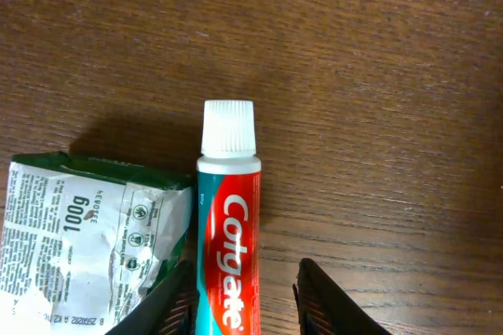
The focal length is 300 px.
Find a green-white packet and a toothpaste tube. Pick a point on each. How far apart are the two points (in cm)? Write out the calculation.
Green-white packet: at (98, 210), depth ≈ 8.7 cm
Toothpaste tube: at (228, 164), depth ≈ 9.2 cm
Difference across the image ≈ 4.0 cm
Depth difference = 9.2 - 8.7 = 0.5 cm
Distance = √(difference across the image² + depth difference²) = √(4.0² + 0.5²) = 4.0 cm
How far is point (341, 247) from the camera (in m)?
0.12
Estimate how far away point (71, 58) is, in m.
0.11
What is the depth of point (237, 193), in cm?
9.3
